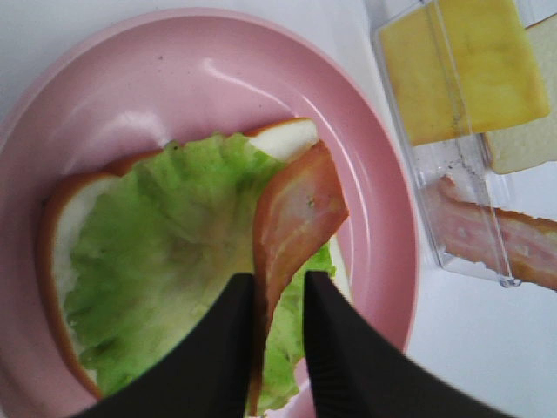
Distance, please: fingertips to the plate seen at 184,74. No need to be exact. about 5 in
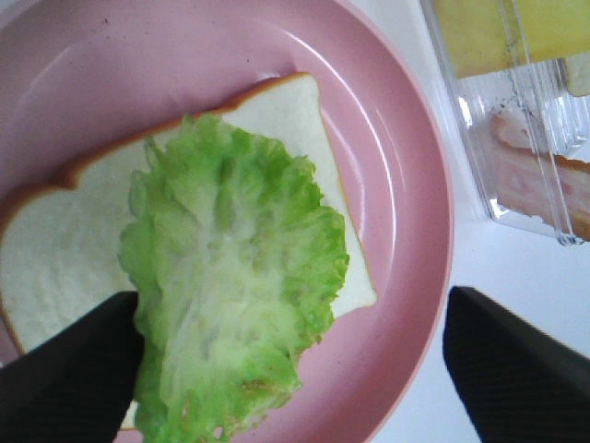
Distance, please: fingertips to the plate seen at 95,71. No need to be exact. about 4 in
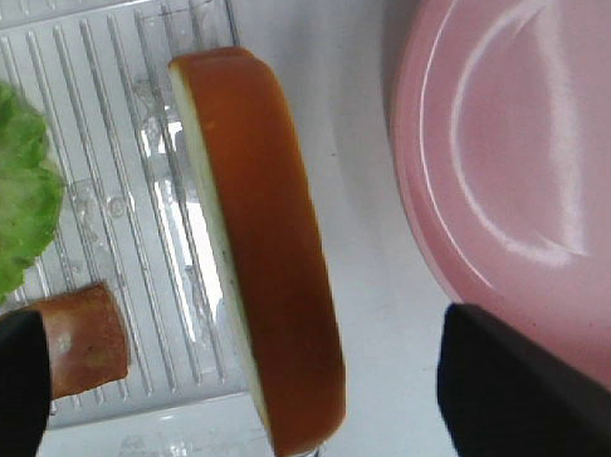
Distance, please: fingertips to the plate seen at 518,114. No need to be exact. about 7 in
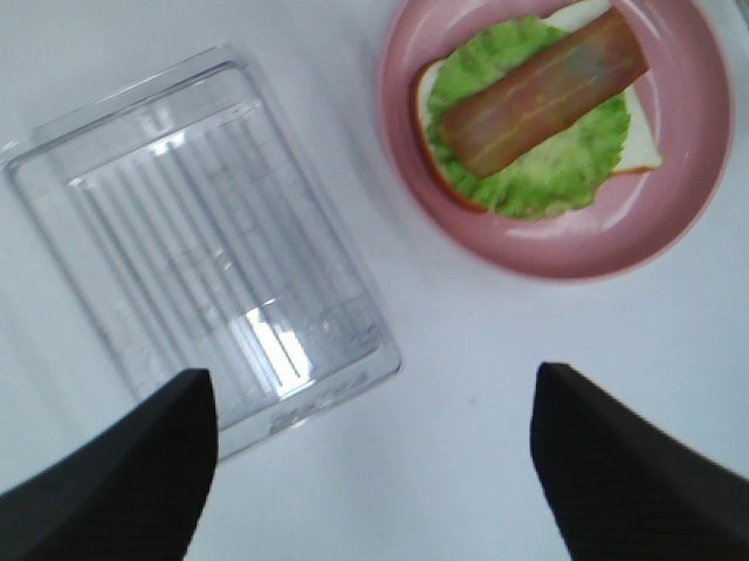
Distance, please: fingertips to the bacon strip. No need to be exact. about 10 in
